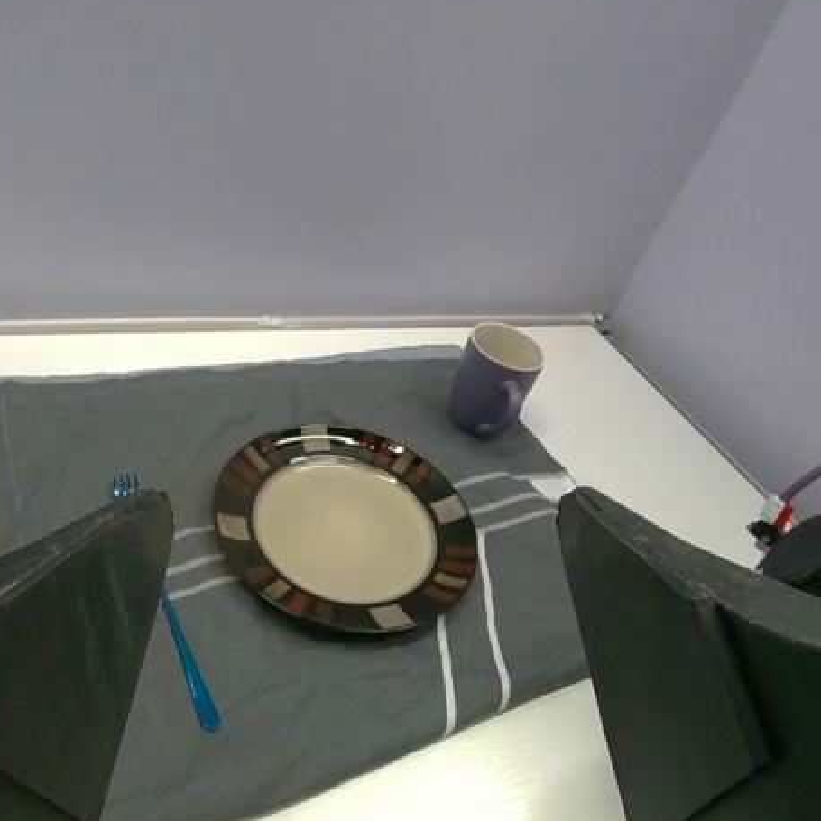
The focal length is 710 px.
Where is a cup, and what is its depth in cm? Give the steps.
Location: (502, 359)
Edge pixels: (466, 432), (516, 328)
Apparent size = sqrt((516 - 466)^2 + (432 - 328)^2) = 115 px
True size ≈ 12.2 cm
Distance = focal length * true size / apparent size = 710 * 12.2 / 115 = 75.3 cm
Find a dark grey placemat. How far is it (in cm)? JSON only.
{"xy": [318, 711], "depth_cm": 47.0}
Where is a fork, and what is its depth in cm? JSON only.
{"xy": [204, 715], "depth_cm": 44.4}
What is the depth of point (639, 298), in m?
1.05
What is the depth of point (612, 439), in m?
0.83
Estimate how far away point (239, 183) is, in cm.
69.7
